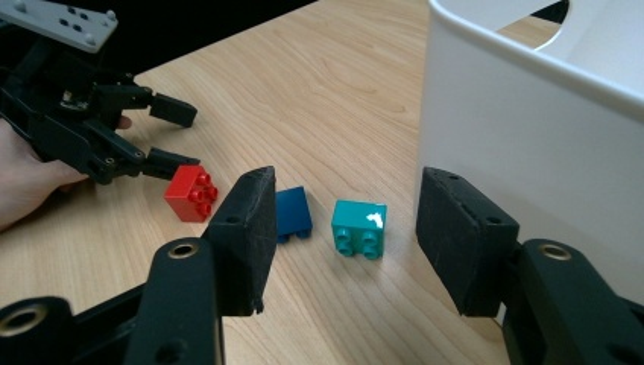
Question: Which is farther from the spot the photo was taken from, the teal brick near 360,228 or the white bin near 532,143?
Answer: The teal brick.

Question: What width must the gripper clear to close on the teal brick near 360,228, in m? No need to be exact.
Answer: 0.03 meters.

